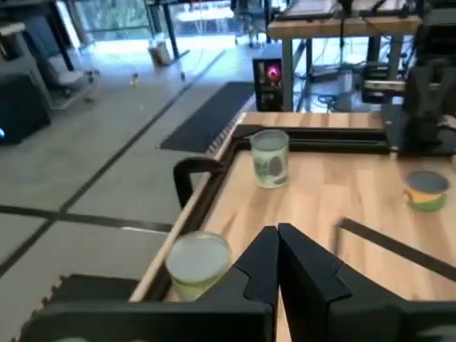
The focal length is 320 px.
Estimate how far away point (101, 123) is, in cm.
294.3
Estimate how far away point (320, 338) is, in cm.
6.4
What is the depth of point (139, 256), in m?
1.56
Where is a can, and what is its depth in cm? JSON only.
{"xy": [197, 261], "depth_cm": 32.8}
